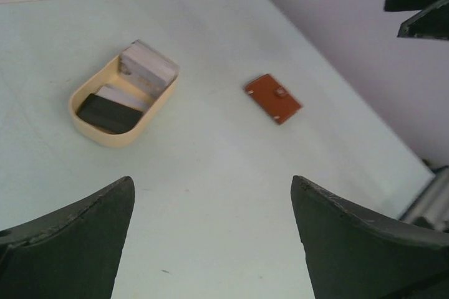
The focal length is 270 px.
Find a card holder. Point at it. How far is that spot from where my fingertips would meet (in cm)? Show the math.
Where the fingertips would meet: at (212, 182), depth ≈ 14.9 cm
Card holder: at (265, 90), depth ≈ 54.4 cm
Forward = object depth − fingertip depth = 54.4 − 14.9 = 39.5 cm
Right of the fingertips ≈ 10.5 cm
Down from the fingertips ≈ -14.0 cm
Distance = √(forward² + right² + down²) = √(39.5² + 10.5² + (-14.0)²) = 43.2 cm
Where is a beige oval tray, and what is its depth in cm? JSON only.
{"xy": [108, 76], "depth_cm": 43.7}
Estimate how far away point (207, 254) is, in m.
0.368
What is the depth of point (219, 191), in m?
0.420
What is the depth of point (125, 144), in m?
0.402
